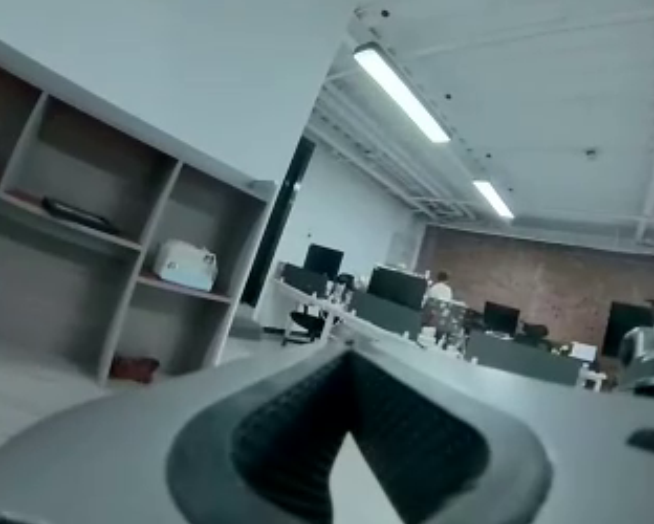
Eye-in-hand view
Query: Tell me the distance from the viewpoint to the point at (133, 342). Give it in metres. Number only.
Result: 0.76
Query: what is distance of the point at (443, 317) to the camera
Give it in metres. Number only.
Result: 2.74
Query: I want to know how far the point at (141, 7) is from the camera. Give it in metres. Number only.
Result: 0.55
